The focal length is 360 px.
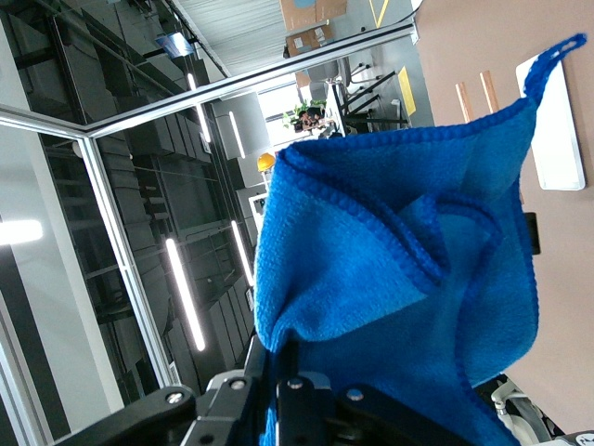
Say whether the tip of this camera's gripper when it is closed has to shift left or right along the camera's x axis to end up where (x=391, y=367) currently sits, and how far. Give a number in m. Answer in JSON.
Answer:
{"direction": "right", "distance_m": 0.050}

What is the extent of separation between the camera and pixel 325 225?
0.407ft

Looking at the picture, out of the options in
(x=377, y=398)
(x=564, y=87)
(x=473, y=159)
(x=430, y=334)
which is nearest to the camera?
(x=377, y=398)

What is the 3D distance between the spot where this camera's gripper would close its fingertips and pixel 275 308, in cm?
4.2

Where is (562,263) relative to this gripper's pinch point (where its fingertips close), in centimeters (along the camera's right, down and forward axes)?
(54.5, 1.9, 55.8)

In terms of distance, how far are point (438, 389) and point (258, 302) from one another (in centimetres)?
8.4

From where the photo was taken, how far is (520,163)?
0.445ft

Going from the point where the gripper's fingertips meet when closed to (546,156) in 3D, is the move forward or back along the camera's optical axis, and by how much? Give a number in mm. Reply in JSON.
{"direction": "forward", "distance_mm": 508}

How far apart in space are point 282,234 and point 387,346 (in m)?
0.069

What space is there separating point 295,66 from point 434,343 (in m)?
1.127

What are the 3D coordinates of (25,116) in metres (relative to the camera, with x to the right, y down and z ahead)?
(-0.837, -0.330, 1.087)

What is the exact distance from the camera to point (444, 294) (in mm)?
148

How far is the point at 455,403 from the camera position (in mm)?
145

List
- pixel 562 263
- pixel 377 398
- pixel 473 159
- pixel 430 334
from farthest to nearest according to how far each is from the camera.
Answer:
pixel 562 263
pixel 430 334
pixel 473 159
pixel 377 398

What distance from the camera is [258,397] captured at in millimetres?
120

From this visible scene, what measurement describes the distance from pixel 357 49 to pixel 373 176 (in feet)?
3.788

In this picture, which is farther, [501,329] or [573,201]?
[573,201]

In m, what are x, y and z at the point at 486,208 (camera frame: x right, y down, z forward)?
(0.071, -0.006, 0.135)

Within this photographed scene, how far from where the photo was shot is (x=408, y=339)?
151 millimetres

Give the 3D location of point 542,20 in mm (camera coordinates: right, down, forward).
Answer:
(407, -340, 596)

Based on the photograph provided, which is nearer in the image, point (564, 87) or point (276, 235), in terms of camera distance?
point (276, 235)

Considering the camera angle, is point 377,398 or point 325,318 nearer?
point 377,398

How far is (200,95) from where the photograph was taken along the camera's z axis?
116.7cm

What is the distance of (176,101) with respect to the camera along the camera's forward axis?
1187mm

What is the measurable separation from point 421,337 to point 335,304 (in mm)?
46

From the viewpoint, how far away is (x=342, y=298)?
13.3cm

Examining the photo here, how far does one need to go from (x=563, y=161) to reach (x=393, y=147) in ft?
2.216
